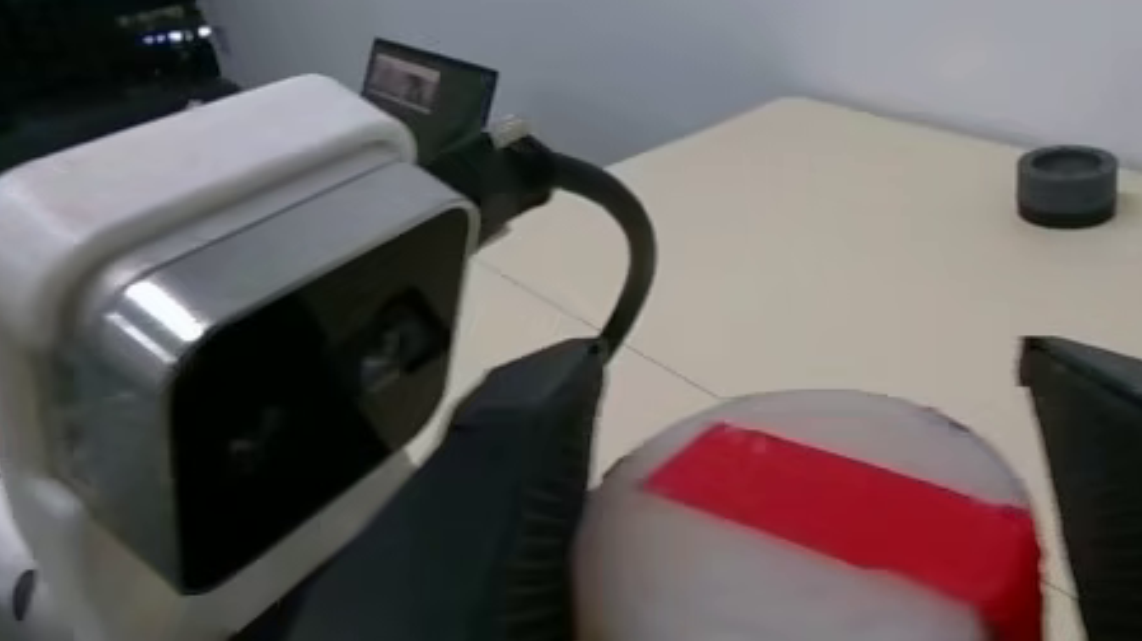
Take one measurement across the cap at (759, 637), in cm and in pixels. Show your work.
Actual size ≈ 3.7 cm
Endpoints: (581, 637), (1044, 637)
Apparent size = 1044 - 581 = 463 px
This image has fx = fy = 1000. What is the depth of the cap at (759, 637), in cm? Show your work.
Distance from the camera = focal length × actual size / apparent size = 1000 × 3.7 / 463 = 8.0 cm
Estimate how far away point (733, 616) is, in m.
0.077
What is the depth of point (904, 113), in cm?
81.1
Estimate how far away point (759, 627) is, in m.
0.076
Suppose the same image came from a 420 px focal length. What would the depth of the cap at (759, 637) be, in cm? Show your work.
Distance from the camera = focal length × actual size / apparent size = 420 × 3.7 / 463 = 3.4 cm
